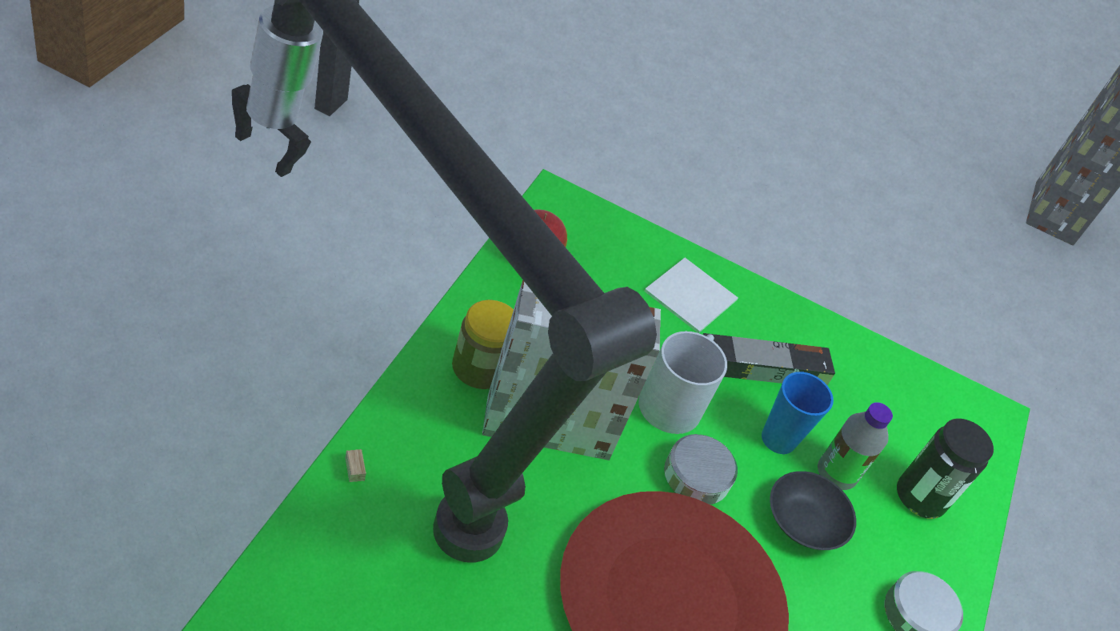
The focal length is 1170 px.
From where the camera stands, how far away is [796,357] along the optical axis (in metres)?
1.568

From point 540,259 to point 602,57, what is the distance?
2615 mm

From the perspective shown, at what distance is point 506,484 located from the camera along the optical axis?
1191 mm

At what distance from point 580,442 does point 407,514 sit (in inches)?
8.91

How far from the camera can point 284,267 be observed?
105.83 inches

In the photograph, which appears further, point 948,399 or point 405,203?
point 405,203

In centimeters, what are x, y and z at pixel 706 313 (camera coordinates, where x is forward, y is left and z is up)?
(162.5, -20.2, 0.3)

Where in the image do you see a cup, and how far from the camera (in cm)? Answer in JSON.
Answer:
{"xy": [791, 419], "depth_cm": 143.8}

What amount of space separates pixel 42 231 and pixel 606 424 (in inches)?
68.47

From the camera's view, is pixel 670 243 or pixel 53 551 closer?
pixel 670 243

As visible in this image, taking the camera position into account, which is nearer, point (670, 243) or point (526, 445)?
point (526, 445)

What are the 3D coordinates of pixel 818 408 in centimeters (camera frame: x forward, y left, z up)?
(147.1, -32.3, -11.7)

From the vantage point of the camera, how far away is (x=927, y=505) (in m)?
1.459

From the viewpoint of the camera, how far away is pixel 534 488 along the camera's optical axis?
4.525ft

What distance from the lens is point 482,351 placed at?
1.397m

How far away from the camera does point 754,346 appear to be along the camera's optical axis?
1564 millimetres

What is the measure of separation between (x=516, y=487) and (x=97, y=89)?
2153 mm

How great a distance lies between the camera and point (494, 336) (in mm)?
1390

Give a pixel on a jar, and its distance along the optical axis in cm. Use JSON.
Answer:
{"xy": [945, 468], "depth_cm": 140.9}
